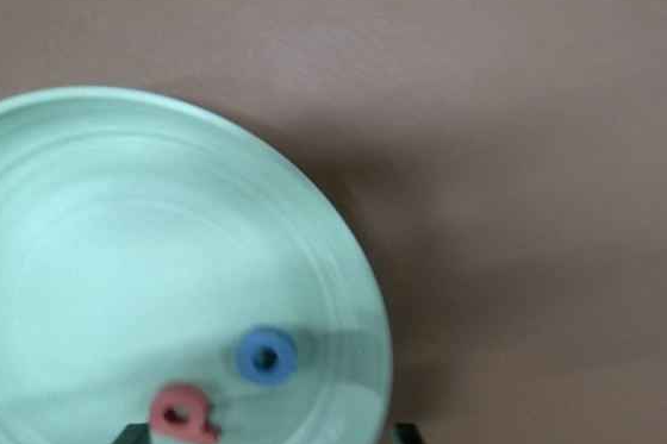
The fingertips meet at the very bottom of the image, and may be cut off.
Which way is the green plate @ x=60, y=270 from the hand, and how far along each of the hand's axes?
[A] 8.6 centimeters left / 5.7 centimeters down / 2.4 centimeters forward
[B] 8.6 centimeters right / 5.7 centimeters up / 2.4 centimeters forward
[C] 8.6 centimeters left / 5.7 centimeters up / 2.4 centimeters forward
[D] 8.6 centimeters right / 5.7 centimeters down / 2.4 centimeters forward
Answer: [C]
